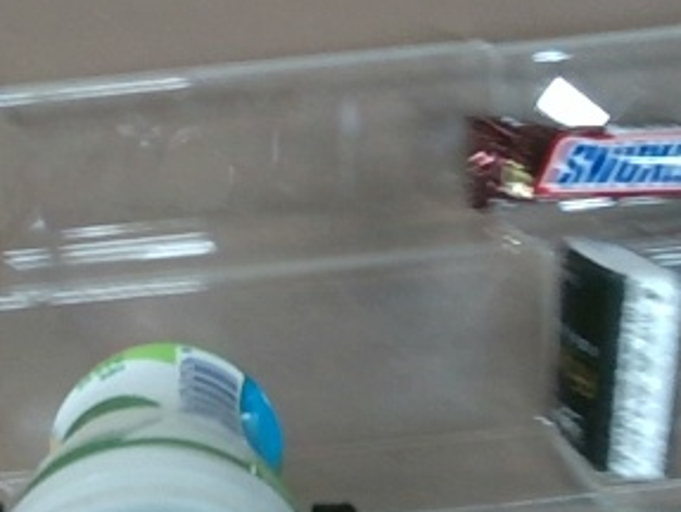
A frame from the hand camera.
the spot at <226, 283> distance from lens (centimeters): 45.1
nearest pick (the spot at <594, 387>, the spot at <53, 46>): spot at <594, 387>
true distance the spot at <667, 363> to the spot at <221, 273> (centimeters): 20.9
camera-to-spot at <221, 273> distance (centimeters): 45.0
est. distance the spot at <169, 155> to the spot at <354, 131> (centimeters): 9.0
